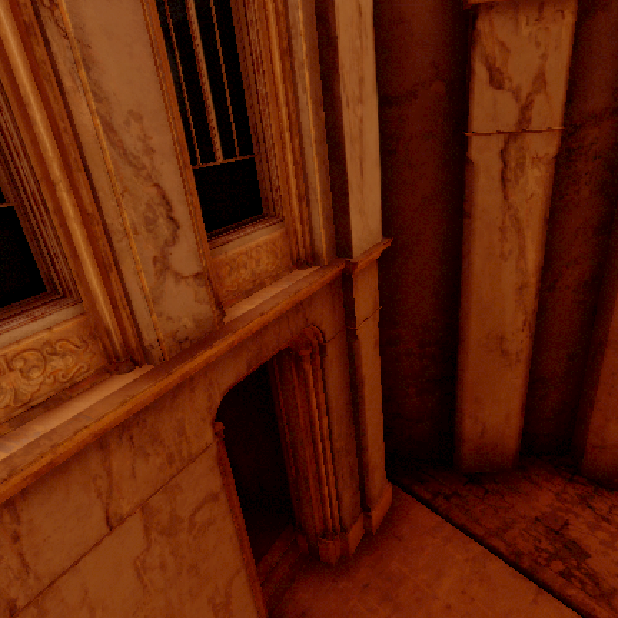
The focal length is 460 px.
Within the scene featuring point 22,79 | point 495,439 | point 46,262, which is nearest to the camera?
point 22,79

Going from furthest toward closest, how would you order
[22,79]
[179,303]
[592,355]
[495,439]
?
1. [495,439]
2. [592,355]
3. [179,303]
4. [22,79]

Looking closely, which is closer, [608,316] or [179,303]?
[179,303]

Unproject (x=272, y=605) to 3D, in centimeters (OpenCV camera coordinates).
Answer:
(-48, 415, 628)

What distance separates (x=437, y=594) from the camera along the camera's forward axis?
19.8ft

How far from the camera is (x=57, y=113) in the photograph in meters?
2.78

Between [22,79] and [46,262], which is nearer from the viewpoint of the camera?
[22,79]

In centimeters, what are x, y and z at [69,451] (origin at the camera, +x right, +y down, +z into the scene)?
(-140, 86, 290)

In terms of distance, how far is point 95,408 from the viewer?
299 centimetres

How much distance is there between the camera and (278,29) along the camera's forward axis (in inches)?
167

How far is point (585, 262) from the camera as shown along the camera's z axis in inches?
257

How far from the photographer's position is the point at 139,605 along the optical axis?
355 cm

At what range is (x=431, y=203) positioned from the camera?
21.5 feet

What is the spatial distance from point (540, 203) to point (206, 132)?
4.39 metres

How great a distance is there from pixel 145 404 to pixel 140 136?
1758mm

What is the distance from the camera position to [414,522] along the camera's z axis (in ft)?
23.6

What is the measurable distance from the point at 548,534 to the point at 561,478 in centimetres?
131

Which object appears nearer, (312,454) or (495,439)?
(312,454)

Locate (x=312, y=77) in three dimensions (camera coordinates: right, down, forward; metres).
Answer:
(0.07, -2.18, 4.50)

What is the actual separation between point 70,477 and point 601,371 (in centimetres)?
712

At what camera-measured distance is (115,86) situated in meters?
2.92

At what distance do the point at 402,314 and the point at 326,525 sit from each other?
340 cm

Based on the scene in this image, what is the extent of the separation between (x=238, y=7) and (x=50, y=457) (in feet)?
12.4
